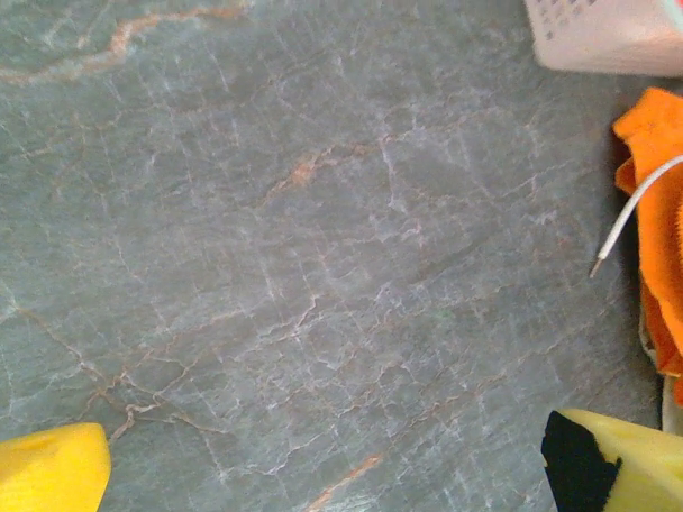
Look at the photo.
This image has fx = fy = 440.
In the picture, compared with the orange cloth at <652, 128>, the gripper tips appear lower.
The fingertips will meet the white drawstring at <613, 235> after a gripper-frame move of 0.239 meters right, 0.059 meters down and 0.273 meters forward.
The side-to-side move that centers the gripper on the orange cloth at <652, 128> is 0.275 meters right.
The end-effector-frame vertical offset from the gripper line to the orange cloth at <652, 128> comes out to 0.019 meters up.
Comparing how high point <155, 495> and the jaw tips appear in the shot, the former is lower.
